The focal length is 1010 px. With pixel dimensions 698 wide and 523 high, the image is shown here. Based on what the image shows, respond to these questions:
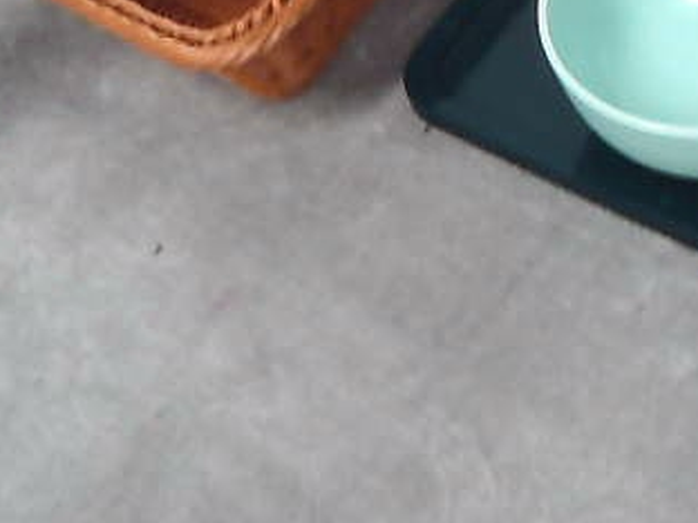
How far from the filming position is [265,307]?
390 millimetres

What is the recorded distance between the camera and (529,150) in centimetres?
38.4

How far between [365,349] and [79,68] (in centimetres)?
22.7

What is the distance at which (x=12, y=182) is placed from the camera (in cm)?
47.1

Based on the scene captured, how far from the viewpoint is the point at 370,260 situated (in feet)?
1.271

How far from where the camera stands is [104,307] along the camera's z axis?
41.5 cm

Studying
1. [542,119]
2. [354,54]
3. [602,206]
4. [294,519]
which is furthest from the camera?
[354,54]

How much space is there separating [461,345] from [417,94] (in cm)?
11.6

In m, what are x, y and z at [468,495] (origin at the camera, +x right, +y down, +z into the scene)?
(0.039, 0.077, 0.325)

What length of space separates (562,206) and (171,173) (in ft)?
0.563

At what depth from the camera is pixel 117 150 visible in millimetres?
461

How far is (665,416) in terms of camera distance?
1.051 feet

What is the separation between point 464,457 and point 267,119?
18.4cm

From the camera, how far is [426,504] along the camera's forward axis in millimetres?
328

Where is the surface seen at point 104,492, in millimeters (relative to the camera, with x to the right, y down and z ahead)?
(-91, 86, 368)

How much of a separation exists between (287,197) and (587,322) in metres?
0.137

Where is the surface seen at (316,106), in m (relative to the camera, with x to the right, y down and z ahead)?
(-0.014, -0.066, 0.438)

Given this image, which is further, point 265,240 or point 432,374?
point 265,240

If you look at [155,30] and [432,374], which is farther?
[155,30]

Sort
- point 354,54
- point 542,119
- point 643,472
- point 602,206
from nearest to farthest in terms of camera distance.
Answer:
point 643,472, point 602,206, point 542,119, point 354,54

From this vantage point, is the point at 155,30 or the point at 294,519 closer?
the point at 294,519

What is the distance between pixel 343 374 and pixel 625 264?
10.7cm

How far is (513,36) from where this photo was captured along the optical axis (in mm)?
422
